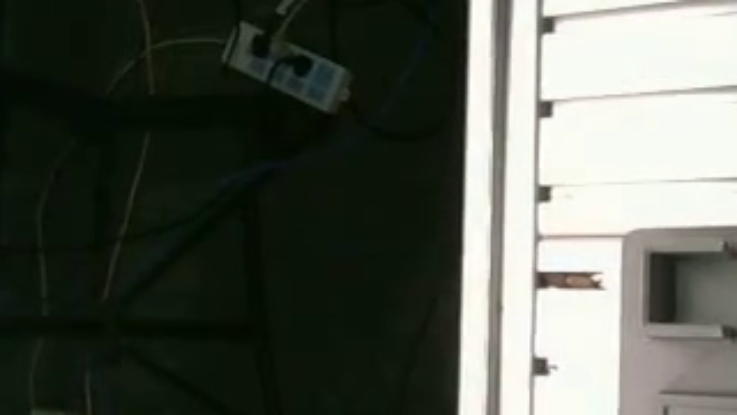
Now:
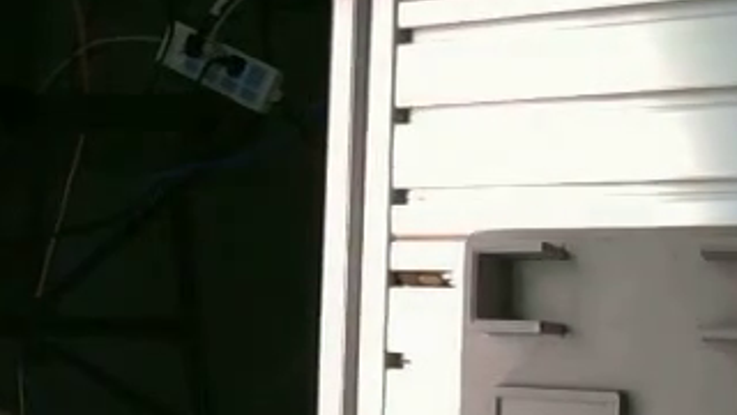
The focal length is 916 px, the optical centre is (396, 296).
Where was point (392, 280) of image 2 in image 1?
[539, 281]
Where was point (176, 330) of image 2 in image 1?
[244, 333]
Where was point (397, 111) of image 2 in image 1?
[541, 104]
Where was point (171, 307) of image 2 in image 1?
[239, 310]
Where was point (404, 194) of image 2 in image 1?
[548, 192]
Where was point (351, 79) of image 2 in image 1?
[492, 71]
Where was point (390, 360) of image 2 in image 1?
[537, 366]
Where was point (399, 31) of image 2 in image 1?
[543, 20]
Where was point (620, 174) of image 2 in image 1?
out of view
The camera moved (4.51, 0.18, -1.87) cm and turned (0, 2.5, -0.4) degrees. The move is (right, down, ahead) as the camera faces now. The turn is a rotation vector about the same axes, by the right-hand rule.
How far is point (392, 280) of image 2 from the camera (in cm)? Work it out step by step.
Same point in image 1: (539, 281)
Lens distortion: small
With the camera's turn undone = (539, 281) rotated by (0, -2.5, 0.4) degrees = (498, 282)
Shift in x = 498 − 392 = 106 px
Pixels from centre = 498 − 396 = 102 px
Depth = (focal length × move right − pixels from centre × move ahead) / shift = (916 × 4.51 − 102 × (-1.87)) / 106 = (4131.16 − (-190.74)) / 106 = 4321.9 / 106 = 40.8 cm
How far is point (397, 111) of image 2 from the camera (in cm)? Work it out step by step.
Same point in image 1: (541, 104)
Lens distortion: small
With the camera's turn undone = (541, 104) rotated by (0, -2.5, 0.4) degrees = (502, 106)
Shift in x = 502 − 397 = 105 px
Pixels from centre = 502 − 396 = 106 px
Depth = (focal length × move right − pixels from centre × move ahead) / shift = (916 × 4.51 − 106 × (-1.87)) / 105 = (4131.16 − (-198.22)) / 105 = 4329.38 / 105 = 41.2 cm
